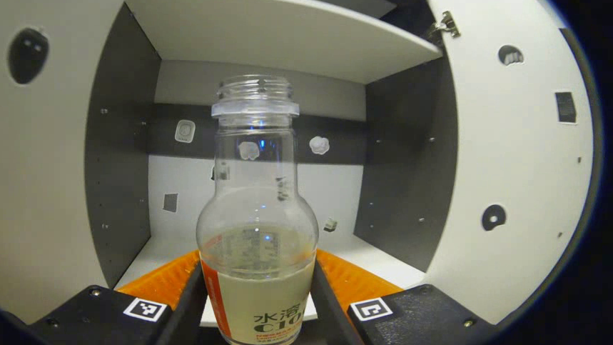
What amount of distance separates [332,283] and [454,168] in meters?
0.307

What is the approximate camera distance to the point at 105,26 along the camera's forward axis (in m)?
0.116

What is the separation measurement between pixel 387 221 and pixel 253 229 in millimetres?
428

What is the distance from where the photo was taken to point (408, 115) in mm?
410

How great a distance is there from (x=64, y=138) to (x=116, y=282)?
0.235 meters

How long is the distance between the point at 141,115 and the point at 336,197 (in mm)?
458

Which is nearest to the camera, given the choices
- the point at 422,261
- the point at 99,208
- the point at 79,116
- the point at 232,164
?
the point at 232,164

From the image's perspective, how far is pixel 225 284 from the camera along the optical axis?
9.6 centimetres

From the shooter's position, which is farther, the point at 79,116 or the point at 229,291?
the point at 79,116

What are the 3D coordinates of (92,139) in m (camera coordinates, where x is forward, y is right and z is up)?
(0.156, -0.218, 0.033)

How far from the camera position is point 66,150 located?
0.360 ft

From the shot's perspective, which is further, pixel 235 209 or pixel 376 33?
pixel 376 33

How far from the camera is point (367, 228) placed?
526mm

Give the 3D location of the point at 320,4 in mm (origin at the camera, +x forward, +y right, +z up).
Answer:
(217, 33, 238)

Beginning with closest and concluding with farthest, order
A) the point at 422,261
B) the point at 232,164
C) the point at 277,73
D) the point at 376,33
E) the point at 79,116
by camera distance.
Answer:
the point at 232,164, the point at 79,116, the point at 376,33, the point at 422,261, the point at 277,73

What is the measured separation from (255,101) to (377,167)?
1.513ft

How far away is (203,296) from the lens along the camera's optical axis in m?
0.106

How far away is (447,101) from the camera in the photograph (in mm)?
313

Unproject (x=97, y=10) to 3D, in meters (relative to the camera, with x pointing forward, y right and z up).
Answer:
(0.088, -0.187, 0.172)

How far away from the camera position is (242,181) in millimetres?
98

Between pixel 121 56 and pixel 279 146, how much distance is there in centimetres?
27.5

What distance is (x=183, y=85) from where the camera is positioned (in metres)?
0.375

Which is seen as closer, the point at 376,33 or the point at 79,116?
the point at 79,116
